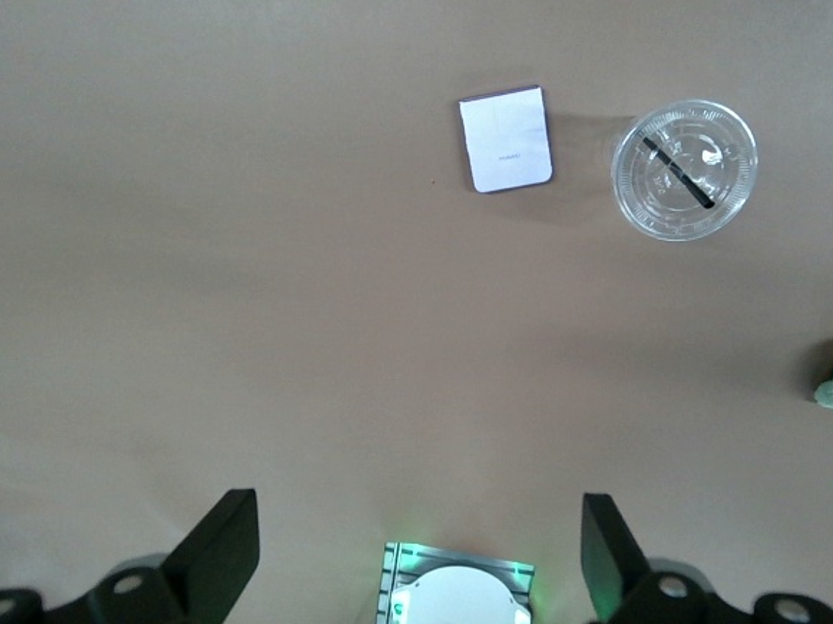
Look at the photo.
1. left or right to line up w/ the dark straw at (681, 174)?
Right.
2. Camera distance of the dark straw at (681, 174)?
0.389 meters.
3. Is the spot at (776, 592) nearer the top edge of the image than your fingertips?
No.
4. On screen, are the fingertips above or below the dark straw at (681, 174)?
Below.
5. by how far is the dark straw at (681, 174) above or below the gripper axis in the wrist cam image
0.125 meters up.
